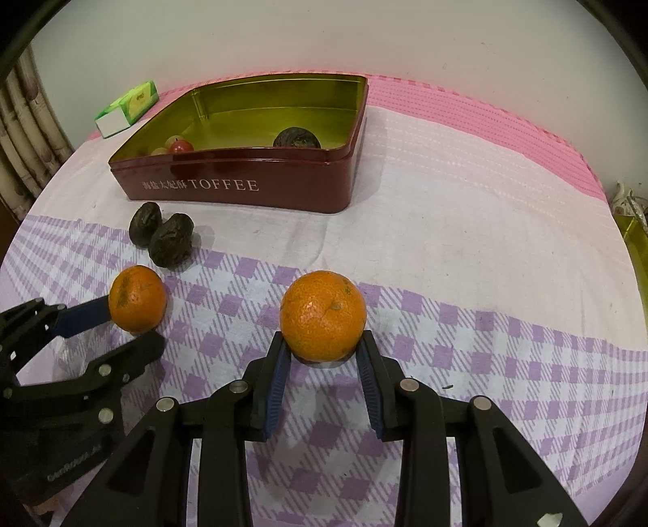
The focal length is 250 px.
[INFO] the orange at 322,313 - width: 3.9 cm
[INFO] true distance the orange at 322,313 to the red tomato at 181,145: 22.2 cm
[INFO] distance from camera to the orange at 322,313: 10.4 cm
